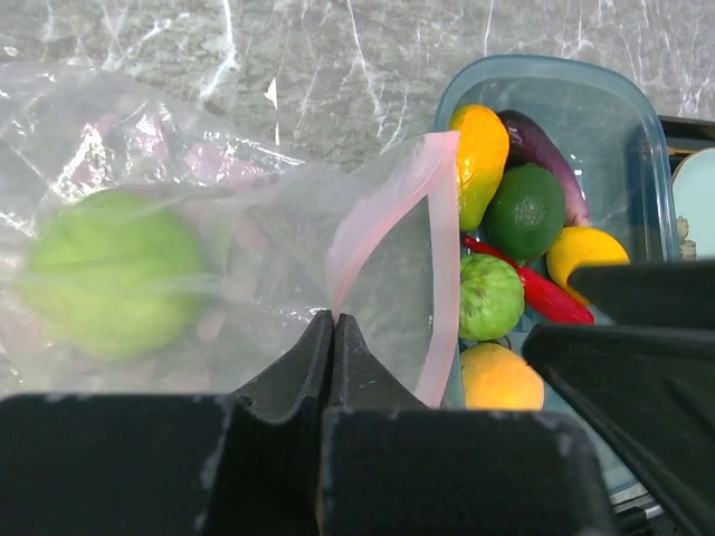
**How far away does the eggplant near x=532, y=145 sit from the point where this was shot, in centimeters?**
Maybe 39.2 centimeters.

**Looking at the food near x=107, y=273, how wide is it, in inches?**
That'd be about 4.5 inches.

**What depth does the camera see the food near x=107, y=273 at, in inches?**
The food near x=107, y=273 sits about 11.5 inches away.

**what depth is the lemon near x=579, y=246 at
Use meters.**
Roughly 0.398 meters.

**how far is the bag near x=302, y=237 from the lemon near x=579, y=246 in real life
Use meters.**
I get 0.252 meters.

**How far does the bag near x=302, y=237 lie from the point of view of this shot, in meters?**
Estimated at 0.354 meters.

